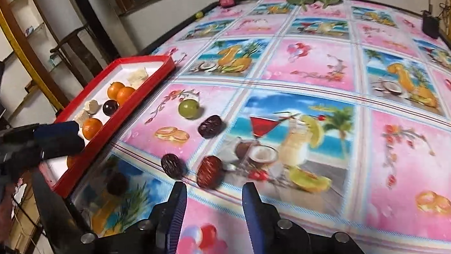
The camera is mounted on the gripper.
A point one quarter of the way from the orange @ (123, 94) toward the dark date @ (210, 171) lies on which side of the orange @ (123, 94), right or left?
right
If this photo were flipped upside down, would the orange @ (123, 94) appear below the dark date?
yes
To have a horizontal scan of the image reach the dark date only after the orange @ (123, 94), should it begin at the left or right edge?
left
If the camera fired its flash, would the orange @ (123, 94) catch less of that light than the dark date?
yes
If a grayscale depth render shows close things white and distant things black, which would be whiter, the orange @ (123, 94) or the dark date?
the dark date
